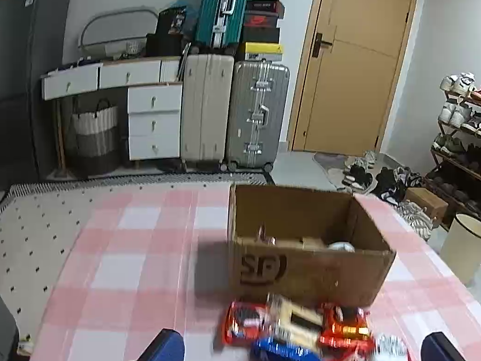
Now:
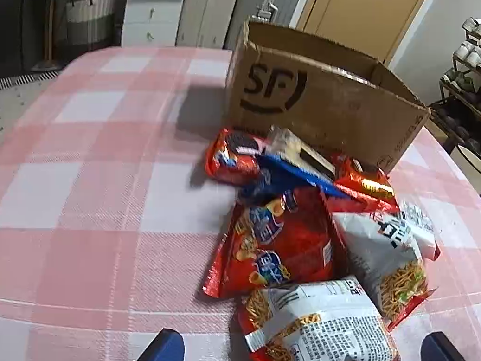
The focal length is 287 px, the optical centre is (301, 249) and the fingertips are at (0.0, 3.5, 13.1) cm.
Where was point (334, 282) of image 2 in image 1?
out of view
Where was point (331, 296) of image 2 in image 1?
out of view
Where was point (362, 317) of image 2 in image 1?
out of view
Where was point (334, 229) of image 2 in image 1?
out of view
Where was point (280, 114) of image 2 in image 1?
[273, 284]
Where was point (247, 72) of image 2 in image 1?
[240, 261]
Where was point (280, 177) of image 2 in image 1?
[273, 357]
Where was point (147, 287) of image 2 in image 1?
out of view
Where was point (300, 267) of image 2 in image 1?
out of view
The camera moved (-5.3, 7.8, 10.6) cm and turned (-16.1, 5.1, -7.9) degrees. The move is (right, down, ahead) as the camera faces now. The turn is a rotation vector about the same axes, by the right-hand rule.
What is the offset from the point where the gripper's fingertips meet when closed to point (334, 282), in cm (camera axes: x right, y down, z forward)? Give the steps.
Match in image 1: out of view, so can't triangulate
Depth ≈ 20.2 cm
Right of the camera = (x - centre x) × depth / focal length = (334 - 301) × 20.2 / 287 = 2.3 cm
Down from the camera = (y - centre y) × depth / focal length = (282 - 249) × 20.2 / 287 = 2.3 cm
From the fingertips = (right, down, depth) - fingertips = (2.3, 2.3, 20.2) - (0.0, 3.5, 13.1) = (2.3, -1.2, 7.1) cm
Would the fingertips close on that exact spot? no
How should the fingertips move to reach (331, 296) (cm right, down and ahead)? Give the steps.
Match in image 1: out of view, so can't triangulate
Depth ≈ 19.0 cm
Right of the camera = (x - centre x) × depth / focal length = (331 - 301) × 19.0 / 287 = 2.0 cm
Down from the camera = (y - centre y) × depth / focal length = (296 - 249) × 19.0 / 287 = 3.1 cm
From the fingertips = (right, down, depth) - fingertips = (2.0, 3.1, 19.0) - (0.0, 3.5, 13.1) = (2.0, -0.4, 5.9) cm
Would the fingertips close on that exact spot? no
